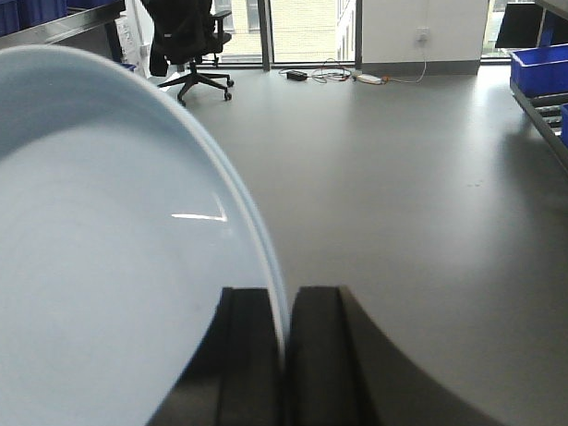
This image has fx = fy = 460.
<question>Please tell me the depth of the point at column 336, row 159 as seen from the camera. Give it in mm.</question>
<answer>The depth is 2435 mm.</answer>
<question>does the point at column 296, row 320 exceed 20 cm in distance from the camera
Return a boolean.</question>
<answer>false</answer>
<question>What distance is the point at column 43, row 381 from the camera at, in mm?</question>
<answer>The camera is 180 mm from the point at column 43, row 381.</answer>
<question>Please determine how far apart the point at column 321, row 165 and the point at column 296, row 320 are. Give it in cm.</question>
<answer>It's about 229.6 cm.</answer>
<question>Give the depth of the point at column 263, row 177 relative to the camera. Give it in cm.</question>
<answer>Depth: 230.7 cm.</answer>
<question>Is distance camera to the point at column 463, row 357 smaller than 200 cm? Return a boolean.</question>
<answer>true</answer>
